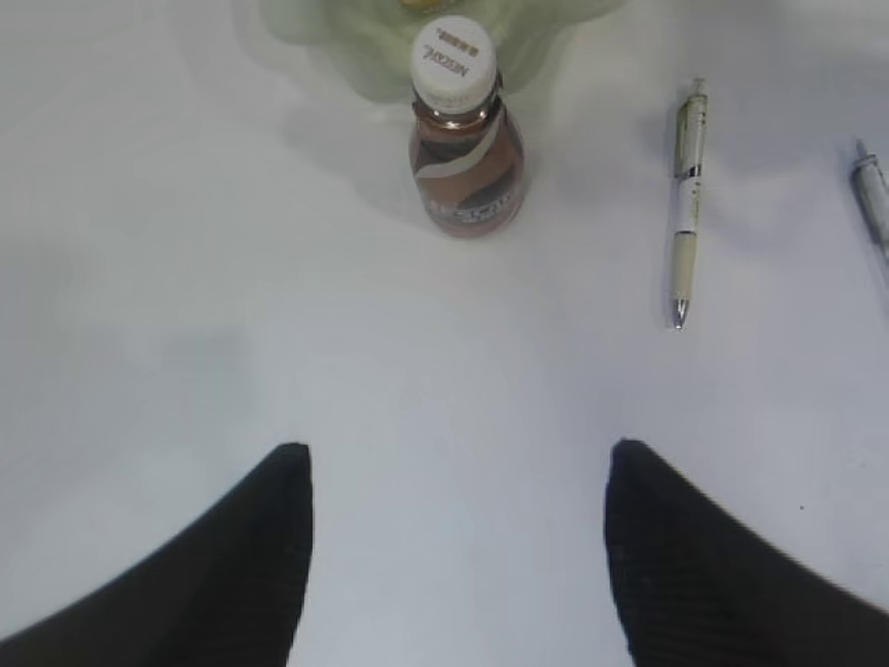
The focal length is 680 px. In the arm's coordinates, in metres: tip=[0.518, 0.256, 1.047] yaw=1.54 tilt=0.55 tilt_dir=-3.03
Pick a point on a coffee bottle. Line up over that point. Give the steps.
Coffee bottle: pixel (461, 139)
Where the gripper would land: (491, 450)
Error right in the image ≈ -0.010 m
Error up in the image ≈ 0.130 m
Image right, in the arm's axes = (cos(yaw), sin(yaw)) = (cos(1.54), sin(1.54)) = (0.031, 1.000)
Image up, in the arm's axes = (-sin(yaw), cos(yaw)) = (-1.000, 0.031)
Move = error right × image right + error up × image up = -0.010 × (0.031, 1.000) + 0.130 × (-1.000, 0.031) = (-0.130, -0.006) m
Target = tip + move = (0.518, 0.256) + (-0.130, -0.006) = (0.388, 0.250) m
Length of the move = √((-0.130)² + (-0.006)²) = 0.130 m
Lined up to begin with (within 0.02 m)? 0.130 ≥ 0.02, so no
